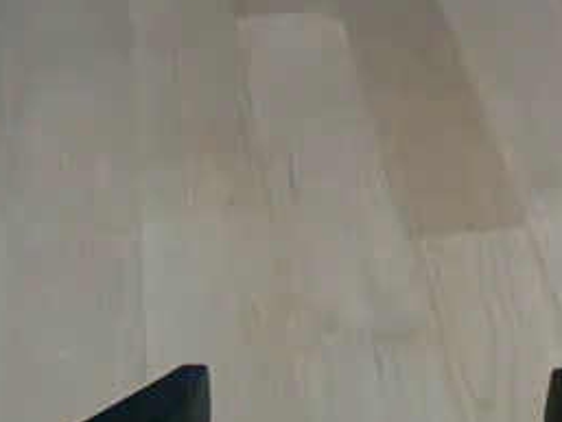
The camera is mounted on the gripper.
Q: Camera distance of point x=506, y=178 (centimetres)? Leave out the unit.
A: 27.8
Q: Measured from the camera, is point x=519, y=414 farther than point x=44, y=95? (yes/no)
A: no
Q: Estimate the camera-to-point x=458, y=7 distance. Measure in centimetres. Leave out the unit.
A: 34.0
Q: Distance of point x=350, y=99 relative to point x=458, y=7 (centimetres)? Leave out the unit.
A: 8.1
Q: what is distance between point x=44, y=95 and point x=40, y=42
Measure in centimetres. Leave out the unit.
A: 3.3
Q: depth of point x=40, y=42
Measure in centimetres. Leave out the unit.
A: 32.6
